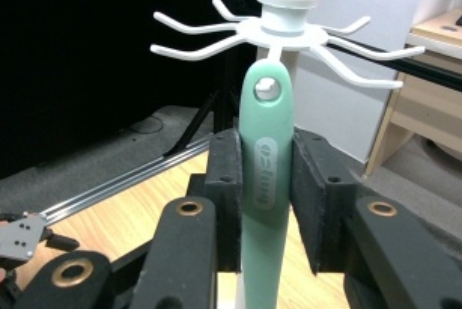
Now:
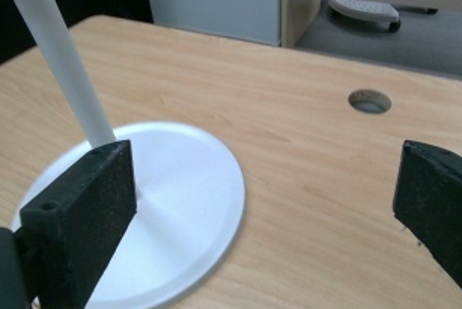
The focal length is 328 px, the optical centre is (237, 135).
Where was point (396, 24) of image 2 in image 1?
out of view
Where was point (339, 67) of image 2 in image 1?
hidden
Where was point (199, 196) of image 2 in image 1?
out of view
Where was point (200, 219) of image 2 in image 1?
out of view
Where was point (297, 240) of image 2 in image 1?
out of view
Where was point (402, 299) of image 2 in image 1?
out of view
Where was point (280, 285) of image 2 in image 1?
out of view
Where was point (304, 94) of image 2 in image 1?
out of view
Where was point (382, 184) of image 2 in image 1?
out of view
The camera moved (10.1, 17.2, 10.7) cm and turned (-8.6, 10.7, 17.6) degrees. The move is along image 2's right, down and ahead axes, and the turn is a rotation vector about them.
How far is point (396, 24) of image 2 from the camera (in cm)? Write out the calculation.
Same point in image 1: out of view, so can't triangulate
Depth ≈ 171.6 cm
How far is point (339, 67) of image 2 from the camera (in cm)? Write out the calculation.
Same point in image 1: hidden, so can't triangulate
Depth ≈ 45.4 cm
